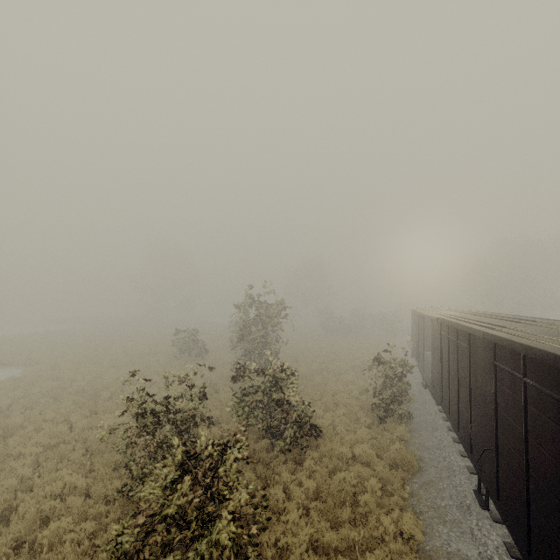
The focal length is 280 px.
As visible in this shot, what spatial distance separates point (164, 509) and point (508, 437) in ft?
21.0

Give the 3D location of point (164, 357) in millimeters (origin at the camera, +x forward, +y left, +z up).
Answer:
(24375, 10093, -6741)

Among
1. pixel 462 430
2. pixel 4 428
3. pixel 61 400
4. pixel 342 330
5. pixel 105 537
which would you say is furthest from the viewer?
pixel 342 330

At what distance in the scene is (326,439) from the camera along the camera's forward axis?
1171 centimetres

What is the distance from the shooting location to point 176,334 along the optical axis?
25.1 metres

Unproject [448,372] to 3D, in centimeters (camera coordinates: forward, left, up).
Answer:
(1012, -609, -334)

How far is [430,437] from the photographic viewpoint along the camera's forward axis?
38.1 ft

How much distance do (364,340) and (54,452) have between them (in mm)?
33783

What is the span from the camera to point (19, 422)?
12031 millimetres

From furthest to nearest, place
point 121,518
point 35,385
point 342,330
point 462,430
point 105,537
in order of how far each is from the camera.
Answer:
point 342,330 > point 35,385 > point 462,430 > point 121,518 > point 105,537

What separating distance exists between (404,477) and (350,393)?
7.81m

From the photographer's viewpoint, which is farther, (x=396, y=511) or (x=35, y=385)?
(x=35, y=385)

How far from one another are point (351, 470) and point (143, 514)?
653 cm

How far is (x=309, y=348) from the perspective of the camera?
30.8 m

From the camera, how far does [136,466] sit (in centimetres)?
729

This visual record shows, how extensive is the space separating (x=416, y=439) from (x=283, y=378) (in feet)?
19.7

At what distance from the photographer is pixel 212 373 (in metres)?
21.3

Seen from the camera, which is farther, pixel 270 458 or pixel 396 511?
pixel 270 458

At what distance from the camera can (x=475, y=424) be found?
7.25 m

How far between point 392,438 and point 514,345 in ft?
28.1

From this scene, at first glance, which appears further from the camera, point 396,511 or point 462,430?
point 462,430

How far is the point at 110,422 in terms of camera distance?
1216 centimetres
